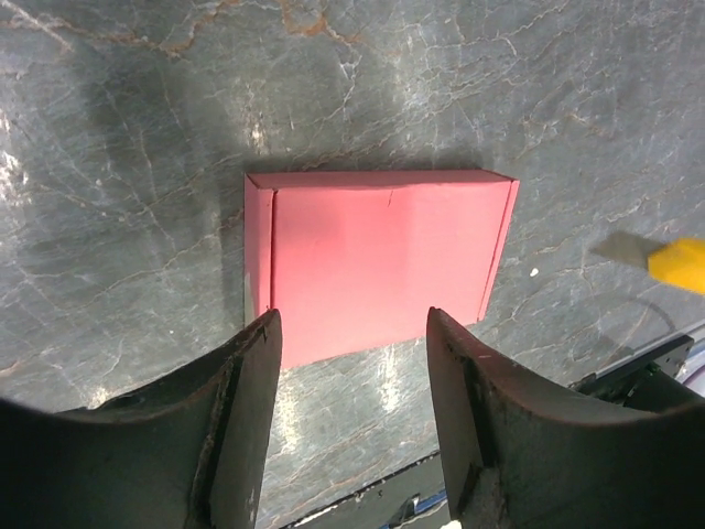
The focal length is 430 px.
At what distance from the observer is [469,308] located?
0.744 ft

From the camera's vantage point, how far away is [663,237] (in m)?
0.368

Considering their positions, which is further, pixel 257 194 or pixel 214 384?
pixel 257 194

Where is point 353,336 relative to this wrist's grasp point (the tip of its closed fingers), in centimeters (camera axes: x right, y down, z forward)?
(-0.1, 1.3, 4.9)

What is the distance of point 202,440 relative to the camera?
0.071 m

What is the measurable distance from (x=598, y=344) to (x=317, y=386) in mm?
295

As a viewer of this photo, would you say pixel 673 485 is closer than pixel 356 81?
Yes

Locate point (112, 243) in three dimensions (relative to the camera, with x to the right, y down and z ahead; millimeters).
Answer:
(-90, -8, 157)

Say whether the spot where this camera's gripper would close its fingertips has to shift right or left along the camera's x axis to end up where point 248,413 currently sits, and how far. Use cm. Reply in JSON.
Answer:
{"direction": "left", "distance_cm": 2.4}

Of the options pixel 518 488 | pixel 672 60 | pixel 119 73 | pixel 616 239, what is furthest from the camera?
pixel 616 239

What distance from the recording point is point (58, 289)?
0.155 m

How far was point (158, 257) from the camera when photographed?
0.550 ft

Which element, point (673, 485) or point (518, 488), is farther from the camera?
point (518, 488)

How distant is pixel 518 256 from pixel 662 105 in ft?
0.454

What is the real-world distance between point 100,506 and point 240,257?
141mm

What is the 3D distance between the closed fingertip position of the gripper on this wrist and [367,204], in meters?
0.049

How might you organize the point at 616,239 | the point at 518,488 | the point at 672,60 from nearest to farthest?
the point at 518,488 → the point at 672,60 → the point at 616,239

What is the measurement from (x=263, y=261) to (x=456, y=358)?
8.5 centimetres

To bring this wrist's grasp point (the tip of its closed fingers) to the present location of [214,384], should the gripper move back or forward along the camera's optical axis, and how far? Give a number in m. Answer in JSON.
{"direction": "back", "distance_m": 0.065}

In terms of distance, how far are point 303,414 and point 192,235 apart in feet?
0.427

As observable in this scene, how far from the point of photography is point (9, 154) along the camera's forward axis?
0.131 meters

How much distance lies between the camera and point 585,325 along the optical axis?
1.215 ft

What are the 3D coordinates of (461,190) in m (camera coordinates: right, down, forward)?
(0.045, -0.033, 0.191)

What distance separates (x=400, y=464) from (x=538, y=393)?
27.7 centimetres

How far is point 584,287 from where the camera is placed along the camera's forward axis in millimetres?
339

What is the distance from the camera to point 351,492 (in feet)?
1.022

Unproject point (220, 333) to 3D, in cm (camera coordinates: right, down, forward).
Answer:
(-6.3, 3.1, 19.7)
